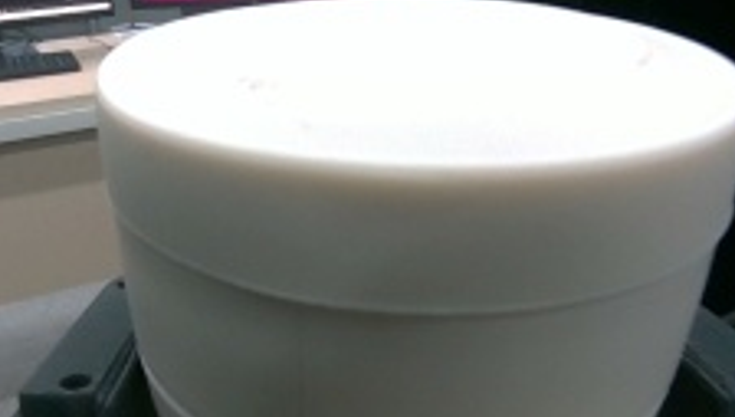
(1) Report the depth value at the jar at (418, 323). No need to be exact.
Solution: ~5 centimetres.
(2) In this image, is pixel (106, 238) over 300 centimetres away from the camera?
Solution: No.
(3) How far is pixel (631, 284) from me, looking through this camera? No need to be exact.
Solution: ~6 centimetres.
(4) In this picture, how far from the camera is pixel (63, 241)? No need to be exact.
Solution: ~143 centimetres.
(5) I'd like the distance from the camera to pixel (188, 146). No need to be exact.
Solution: ~5 centimetres.
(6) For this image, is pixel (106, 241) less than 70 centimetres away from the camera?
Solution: No.
